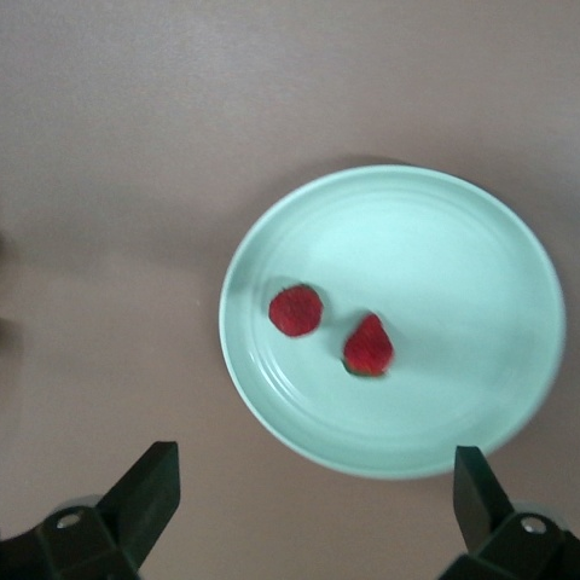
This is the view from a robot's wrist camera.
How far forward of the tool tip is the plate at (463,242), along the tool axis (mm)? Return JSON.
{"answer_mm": 114}
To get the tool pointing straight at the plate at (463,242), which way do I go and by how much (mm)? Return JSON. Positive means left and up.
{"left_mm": -77, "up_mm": 83}
